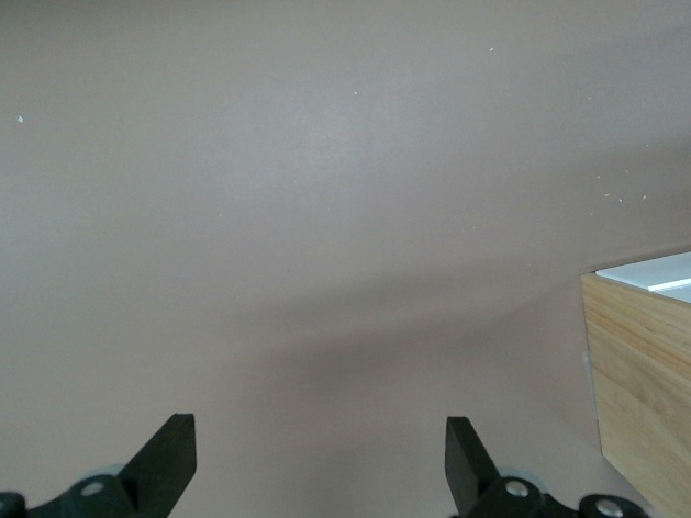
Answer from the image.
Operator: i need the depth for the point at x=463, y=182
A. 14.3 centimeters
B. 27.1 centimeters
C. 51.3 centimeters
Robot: C
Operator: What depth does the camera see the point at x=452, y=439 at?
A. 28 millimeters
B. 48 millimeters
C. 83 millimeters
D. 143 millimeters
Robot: D
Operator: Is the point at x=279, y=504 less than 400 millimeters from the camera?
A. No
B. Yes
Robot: A
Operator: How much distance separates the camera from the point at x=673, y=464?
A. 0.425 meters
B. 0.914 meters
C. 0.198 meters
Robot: A
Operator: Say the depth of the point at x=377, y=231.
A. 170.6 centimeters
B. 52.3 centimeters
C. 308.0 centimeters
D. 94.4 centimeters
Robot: B
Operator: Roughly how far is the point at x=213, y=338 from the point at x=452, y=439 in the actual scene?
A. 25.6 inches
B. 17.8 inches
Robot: B
